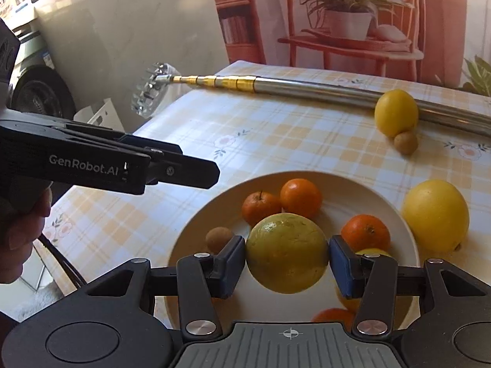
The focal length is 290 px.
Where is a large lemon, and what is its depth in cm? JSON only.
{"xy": [286, 247], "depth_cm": 12.7}
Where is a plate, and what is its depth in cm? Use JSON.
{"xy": [347, 198], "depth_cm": 26.3}
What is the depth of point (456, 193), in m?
0.203
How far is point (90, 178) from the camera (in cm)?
11.3
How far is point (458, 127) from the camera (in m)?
0.330
